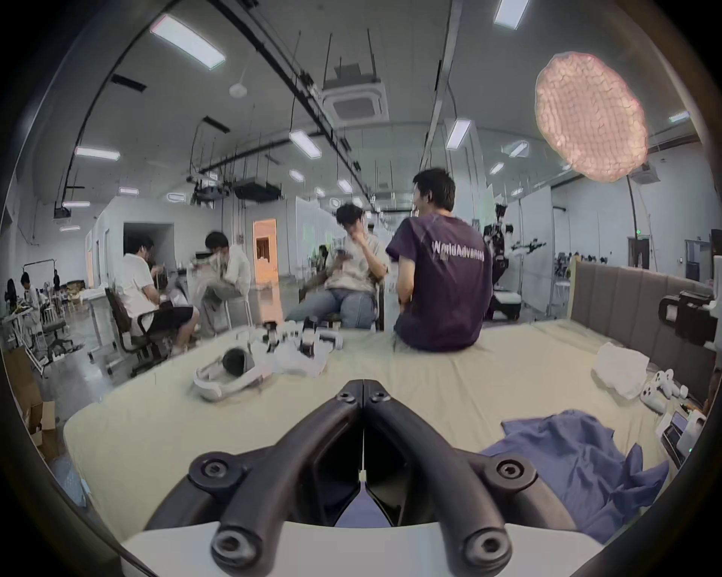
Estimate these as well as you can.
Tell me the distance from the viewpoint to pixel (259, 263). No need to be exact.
Estimated at 696 centimeters.
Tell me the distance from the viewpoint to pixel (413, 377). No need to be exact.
Estimated at 60 centimeters.
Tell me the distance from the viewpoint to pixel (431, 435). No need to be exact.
Estimated at 6 centimeters.
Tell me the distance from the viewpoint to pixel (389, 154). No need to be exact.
Estimated at 643 centimeters.
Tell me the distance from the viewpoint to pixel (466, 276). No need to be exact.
Estimated at 70 centimeters.
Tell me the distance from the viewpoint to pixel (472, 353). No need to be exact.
Estimated at 71 centimeters.
